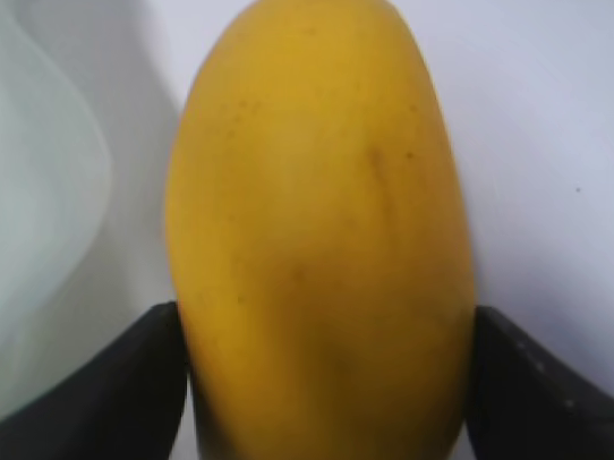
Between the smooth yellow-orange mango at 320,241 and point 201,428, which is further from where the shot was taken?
point 201,428

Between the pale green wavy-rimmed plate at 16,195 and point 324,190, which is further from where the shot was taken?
the pale green wavy-rimmed plate at 16,195

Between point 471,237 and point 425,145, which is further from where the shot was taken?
point 471,237

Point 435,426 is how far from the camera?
9.7 centimeters

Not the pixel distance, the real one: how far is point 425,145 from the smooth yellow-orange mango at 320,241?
2.5 centimeters

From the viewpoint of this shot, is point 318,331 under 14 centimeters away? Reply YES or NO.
YES

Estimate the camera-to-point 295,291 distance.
8.5 centimeters

